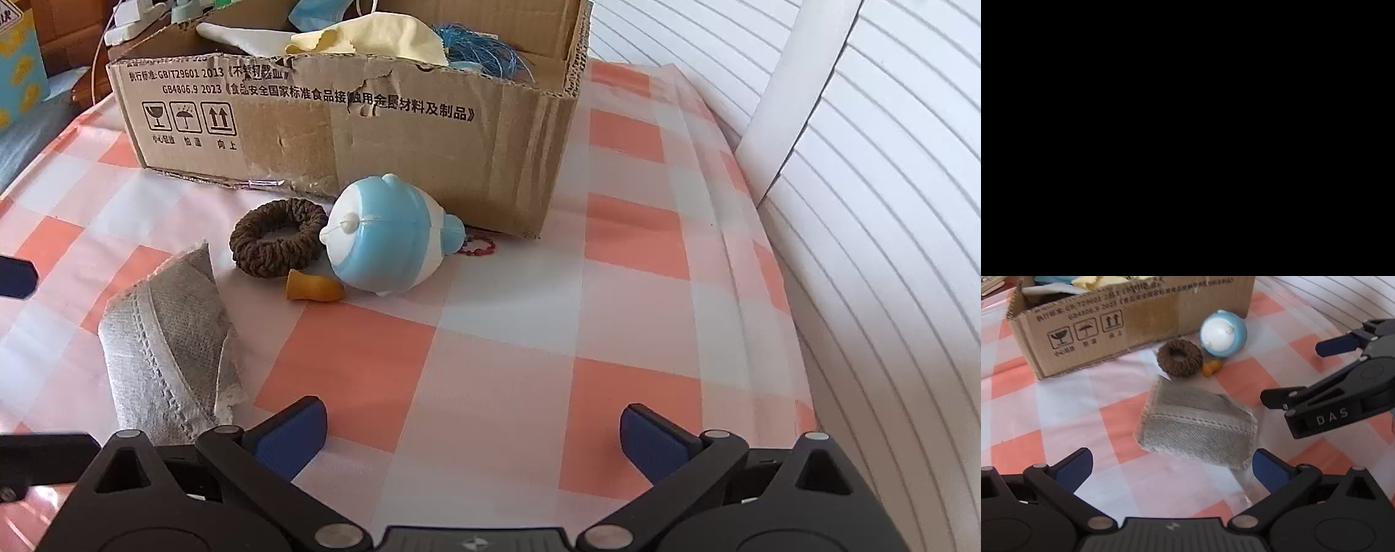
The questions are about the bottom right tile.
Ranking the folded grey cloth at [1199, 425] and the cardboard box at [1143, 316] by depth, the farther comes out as the cardboard box.
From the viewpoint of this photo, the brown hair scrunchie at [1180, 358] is 229 millimeters away.
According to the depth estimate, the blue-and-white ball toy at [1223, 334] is 214 millimeters from the camera.
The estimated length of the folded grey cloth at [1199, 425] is 88 millimeters.
